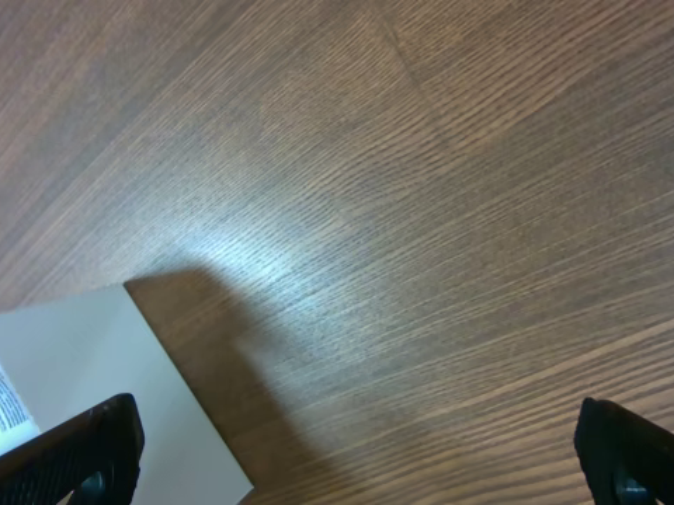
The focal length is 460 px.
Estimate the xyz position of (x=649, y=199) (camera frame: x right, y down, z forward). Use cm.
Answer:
(14.6, -2.5, 20.1)

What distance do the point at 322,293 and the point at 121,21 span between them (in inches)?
9.35

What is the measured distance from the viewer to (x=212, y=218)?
1.039ft

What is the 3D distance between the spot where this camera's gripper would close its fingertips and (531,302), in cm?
16.8

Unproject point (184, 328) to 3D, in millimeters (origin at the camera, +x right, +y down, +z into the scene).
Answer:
(-111, 56, 344)

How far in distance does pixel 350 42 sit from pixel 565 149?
130 mm

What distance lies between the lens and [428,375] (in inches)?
10.40

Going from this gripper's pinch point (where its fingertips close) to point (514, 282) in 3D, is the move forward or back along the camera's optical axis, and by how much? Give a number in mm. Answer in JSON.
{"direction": "forward", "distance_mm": 140}

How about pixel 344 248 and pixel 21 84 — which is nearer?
pixel 344 248

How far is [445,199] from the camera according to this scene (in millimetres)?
244

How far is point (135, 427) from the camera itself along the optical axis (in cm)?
9.6

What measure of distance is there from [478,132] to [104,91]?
0.273m

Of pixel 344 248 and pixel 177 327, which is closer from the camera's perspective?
pixel 344 248

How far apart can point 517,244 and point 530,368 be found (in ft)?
0.221

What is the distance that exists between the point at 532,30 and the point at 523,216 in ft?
0.298

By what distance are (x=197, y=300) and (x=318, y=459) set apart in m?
0.139

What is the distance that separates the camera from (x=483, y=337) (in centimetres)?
24.6

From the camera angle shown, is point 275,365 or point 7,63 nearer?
point 275,365

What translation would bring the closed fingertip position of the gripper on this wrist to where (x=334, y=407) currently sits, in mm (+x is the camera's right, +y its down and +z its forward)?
(-8, 66, 202)

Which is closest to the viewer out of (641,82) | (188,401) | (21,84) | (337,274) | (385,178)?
(641,82)

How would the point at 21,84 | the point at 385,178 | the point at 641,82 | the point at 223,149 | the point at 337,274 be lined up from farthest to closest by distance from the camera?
1. the point at 21,84
2. the point at 223,149
3. the point at 337,274
4. the point at 385,178
5. the point at 641,82

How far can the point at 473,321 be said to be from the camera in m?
0.247

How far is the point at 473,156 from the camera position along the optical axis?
0.234 meters

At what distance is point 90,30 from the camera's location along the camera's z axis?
0.340 metres

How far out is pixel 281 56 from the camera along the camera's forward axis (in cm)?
27.5

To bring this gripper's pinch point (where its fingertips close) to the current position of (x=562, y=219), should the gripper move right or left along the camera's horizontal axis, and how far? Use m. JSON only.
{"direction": "right", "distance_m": 0.106}

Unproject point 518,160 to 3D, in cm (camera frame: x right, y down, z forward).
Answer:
(9.3, -4.7, 22.5)
